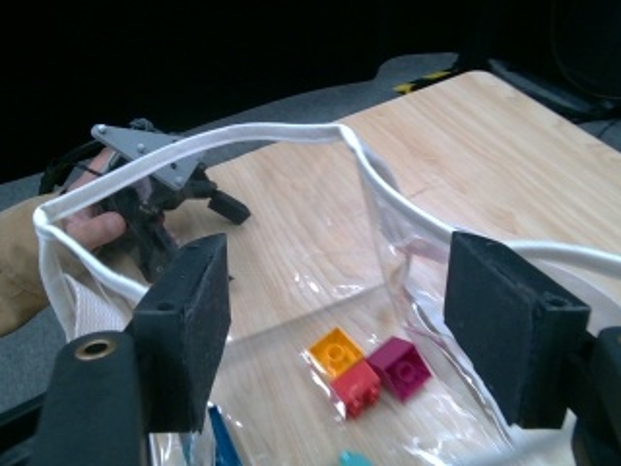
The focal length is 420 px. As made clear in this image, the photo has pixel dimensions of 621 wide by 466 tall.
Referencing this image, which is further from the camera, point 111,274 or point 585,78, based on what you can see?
point 585,78

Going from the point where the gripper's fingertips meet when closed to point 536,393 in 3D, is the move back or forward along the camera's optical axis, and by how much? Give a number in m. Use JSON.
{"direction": "back", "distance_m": 0.041}

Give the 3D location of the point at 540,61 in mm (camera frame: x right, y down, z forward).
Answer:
(853, -638, 1572)

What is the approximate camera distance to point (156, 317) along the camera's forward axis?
2.58 inches

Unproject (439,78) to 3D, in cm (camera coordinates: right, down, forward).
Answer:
(49.2, -58.9, 161.4)

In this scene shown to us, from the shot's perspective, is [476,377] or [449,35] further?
[449,35]

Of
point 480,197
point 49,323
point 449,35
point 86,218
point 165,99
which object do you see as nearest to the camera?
point 86,218

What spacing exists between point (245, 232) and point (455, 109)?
1.041ft

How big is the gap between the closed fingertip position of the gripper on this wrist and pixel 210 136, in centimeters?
17.8

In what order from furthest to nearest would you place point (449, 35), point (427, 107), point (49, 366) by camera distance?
point (449, 35), point (49, 366), point (427, 107)

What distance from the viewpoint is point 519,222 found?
42.2 centimetres

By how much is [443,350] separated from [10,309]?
1.204 feet

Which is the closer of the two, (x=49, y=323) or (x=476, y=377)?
(x=476, y=377)

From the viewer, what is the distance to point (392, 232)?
222mm

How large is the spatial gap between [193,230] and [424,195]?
0.809 ft

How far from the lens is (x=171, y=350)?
67 millimetres

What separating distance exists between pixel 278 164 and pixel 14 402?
3.133 feet

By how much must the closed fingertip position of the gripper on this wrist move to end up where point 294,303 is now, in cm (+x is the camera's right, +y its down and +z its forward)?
(-2.1, 5.7, 26.4)

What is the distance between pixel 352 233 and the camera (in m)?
0.424

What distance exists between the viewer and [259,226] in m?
0.437

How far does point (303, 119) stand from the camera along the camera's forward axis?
1.474 meters

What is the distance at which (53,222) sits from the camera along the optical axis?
200mm

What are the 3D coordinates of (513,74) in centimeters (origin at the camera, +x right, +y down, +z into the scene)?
(79.6, -62.2, 166.3)

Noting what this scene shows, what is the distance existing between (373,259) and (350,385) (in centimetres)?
13.9

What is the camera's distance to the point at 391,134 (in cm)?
51.9

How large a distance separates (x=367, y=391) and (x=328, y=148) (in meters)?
0.305

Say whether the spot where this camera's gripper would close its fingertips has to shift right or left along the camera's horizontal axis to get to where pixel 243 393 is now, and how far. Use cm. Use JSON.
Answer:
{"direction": "left", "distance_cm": 5.9}
